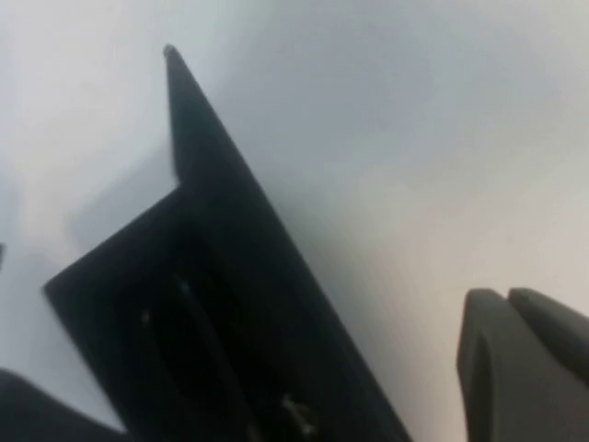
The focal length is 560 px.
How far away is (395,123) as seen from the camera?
0.20 m

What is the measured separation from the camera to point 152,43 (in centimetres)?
23.7

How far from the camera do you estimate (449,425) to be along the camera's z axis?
7.85 inches

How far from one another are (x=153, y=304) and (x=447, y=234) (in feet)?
0.37

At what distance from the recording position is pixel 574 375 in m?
0.08

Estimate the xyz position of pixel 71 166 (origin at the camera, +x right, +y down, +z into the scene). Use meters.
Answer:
(-0.099, -0.030, 0.252)

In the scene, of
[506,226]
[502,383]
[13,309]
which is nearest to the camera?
[502,383]

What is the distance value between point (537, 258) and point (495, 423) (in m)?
0.13

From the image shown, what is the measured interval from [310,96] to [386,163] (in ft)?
0.13

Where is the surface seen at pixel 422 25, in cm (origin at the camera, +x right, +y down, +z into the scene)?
(4.6, -7.4, 20.0)

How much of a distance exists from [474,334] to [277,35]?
0.498 feet

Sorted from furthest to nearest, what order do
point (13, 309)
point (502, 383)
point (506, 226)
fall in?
point (13, 309) > point (506, 226) > point (502, 383)

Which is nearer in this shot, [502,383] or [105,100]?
[502,383]

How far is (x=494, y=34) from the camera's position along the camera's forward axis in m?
0.19

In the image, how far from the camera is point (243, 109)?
8.82 inches

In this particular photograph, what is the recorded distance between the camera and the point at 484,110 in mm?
194

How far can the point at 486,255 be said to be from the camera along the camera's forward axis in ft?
0.64

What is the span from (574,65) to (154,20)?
6.41 inches

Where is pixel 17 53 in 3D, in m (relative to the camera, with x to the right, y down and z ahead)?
(-0.128, -0.083, 0.260)

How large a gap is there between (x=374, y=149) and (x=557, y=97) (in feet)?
0.20

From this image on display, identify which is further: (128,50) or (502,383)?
(128,50)

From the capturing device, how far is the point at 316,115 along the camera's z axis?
214mm

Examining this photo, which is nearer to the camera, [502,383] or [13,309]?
[502,383]
